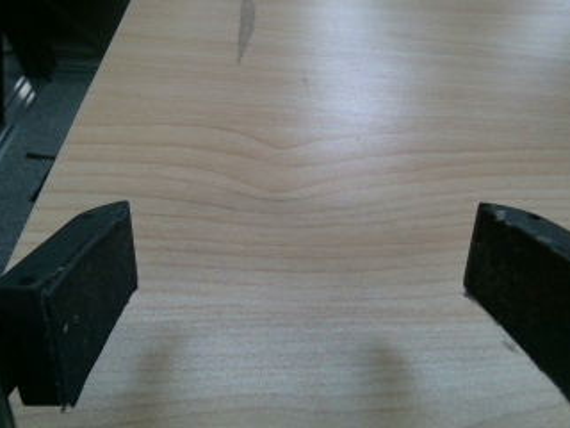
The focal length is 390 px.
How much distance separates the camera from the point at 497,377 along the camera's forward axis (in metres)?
0.12

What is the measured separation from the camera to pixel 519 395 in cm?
11.9

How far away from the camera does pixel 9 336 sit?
0.06 metres

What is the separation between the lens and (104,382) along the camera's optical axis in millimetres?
111

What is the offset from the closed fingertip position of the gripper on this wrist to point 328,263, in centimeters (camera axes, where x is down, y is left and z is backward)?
(1.0, -1.3, -2.7)

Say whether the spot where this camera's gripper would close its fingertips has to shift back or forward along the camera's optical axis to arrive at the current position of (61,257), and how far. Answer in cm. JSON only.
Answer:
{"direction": "back", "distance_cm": 4.7}

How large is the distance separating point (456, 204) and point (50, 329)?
15.1 centimetres

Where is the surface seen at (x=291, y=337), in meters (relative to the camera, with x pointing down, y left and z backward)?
(0.039, -0.002, -0.124)

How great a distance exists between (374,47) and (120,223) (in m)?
0.20

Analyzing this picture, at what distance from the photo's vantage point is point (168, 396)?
0.361ft

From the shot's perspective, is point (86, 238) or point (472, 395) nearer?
point (86, 238)

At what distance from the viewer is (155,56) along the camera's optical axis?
20.6 cm

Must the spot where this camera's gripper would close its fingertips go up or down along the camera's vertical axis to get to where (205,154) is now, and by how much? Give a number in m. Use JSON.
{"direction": "up", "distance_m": 0.034}

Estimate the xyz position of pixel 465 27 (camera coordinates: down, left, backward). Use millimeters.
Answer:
(-119, -115, -252)

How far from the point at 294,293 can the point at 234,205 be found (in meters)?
0.04

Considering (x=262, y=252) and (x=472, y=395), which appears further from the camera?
(x=262, y=252)

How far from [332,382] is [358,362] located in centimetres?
1.1

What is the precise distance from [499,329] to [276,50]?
0.569 feet

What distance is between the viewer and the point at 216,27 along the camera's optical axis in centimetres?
22.8

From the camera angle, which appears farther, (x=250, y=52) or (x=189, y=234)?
(x=250, y=52)

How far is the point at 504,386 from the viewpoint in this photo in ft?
0.40

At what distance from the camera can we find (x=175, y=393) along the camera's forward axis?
0.363 ft

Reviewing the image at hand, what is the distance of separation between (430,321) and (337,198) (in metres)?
0.06

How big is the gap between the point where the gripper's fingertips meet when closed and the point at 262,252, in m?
0.03

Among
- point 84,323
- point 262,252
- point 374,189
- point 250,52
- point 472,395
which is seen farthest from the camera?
point 250,52

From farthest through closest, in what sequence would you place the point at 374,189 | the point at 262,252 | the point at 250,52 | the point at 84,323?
the point at 250,52
the point at 374,189
the point at 262,252
the point at 84,323

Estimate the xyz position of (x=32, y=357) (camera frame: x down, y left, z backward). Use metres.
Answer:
(0.024, 0.042, -0.062)
